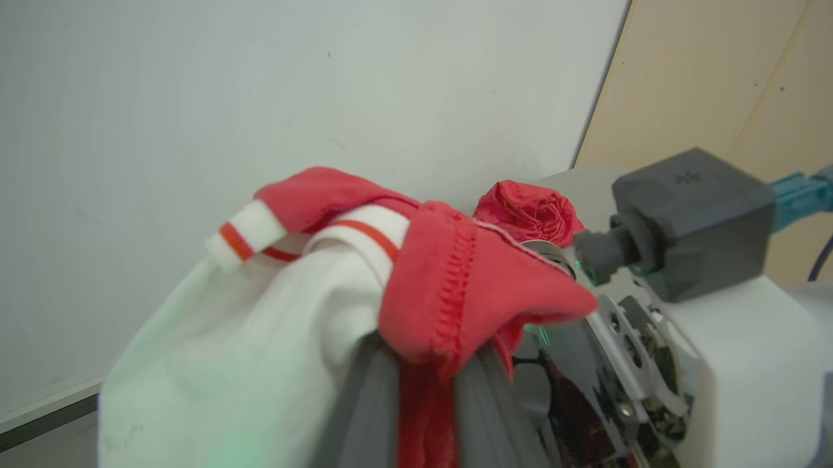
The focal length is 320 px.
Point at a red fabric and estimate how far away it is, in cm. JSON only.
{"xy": [524, 208], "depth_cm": 53.1}
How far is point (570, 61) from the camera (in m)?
1.13
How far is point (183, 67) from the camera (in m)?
0.45
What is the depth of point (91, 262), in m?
0.47
